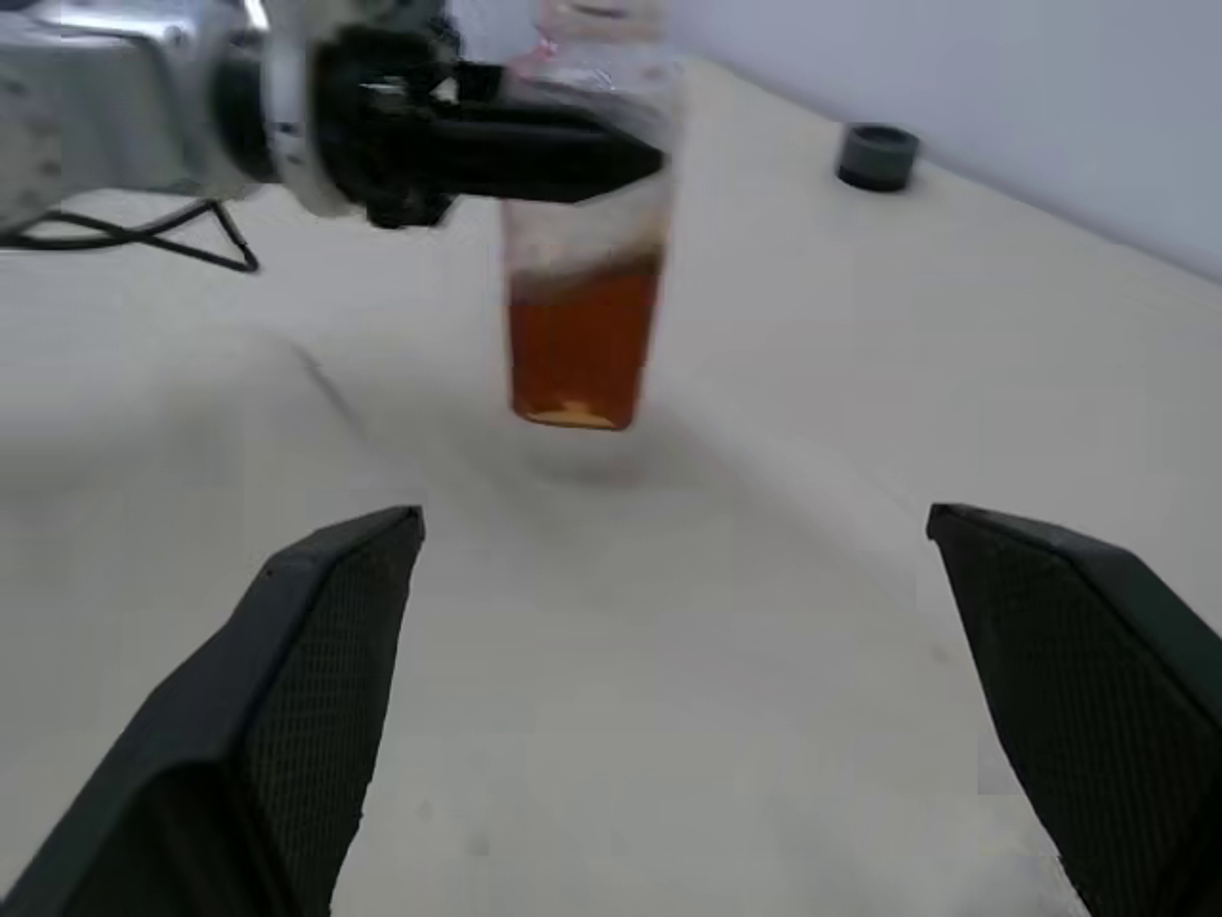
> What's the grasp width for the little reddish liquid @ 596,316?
5.3 centimeters
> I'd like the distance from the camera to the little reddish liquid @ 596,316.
27.7 centimeters
